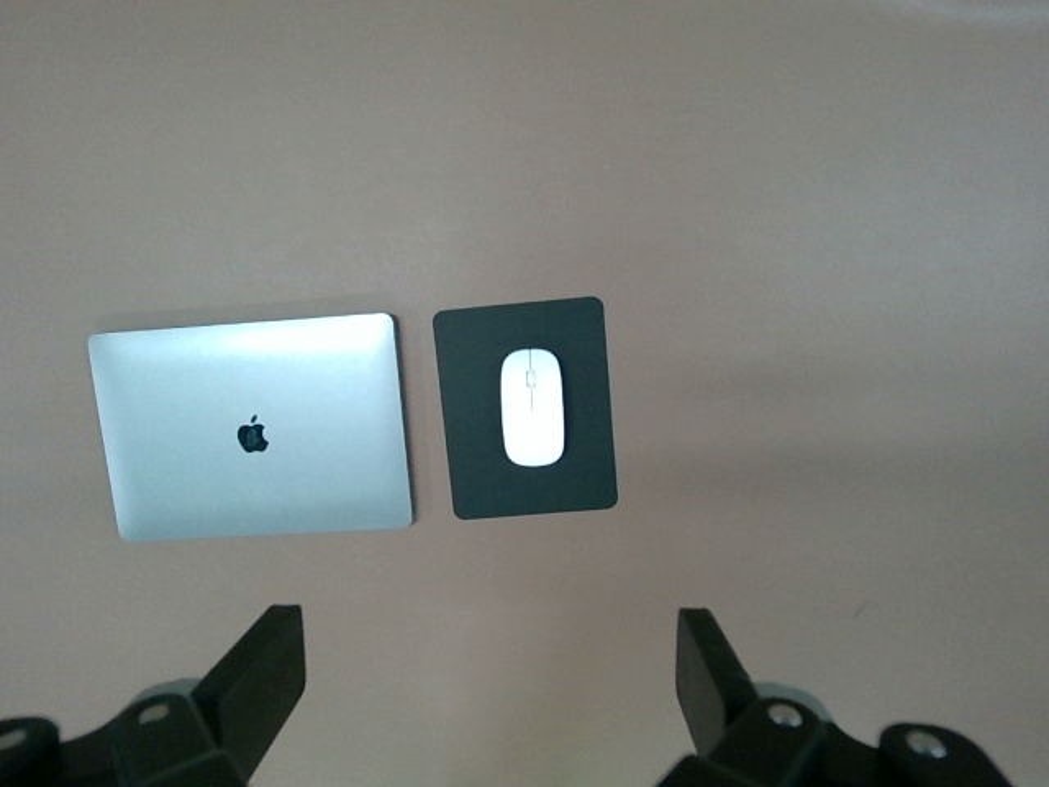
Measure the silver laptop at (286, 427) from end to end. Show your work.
True size ~ 30.4 cm
Edge pixels: (103, 441), (403, 419)
Size in the image = sqrt((403 - 103)**2 + (441 - 419)**2) = 301 px
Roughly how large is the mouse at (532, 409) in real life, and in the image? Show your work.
True size ~ 11.5 cm
Edge pixels: (530, 348), (534, 466)
Size in the image = sqrt((534 - 530)**2 + (466 - 348)**2) = 118 px
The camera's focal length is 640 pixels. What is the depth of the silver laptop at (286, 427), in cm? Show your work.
Depth = focal length * true size / size in the image = 640 * 30.4 / 301 = 64.6 cm
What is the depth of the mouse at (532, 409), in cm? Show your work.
Depth = focal length * true size / size in the image = 640 * 11.5 / 118 = 62.4 cm
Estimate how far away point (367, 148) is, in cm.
59.1
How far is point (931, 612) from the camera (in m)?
0.640
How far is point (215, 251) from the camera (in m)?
0.607
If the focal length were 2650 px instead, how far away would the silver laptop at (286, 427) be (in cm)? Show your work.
Depth = focal length * true size / size in the image = 2650 * 30.4 / 301 = 267.6 cm
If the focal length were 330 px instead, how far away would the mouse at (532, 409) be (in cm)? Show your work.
Depth = focal length * true size / size in the image = 330 * 11.5 / 118 = 32.2 cm
